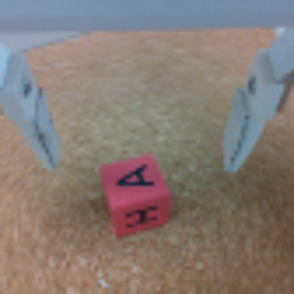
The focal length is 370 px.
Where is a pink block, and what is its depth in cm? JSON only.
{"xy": [134, 194], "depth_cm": 20.2}
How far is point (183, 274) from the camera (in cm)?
21.1
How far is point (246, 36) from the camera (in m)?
0.38
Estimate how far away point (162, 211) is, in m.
0.21
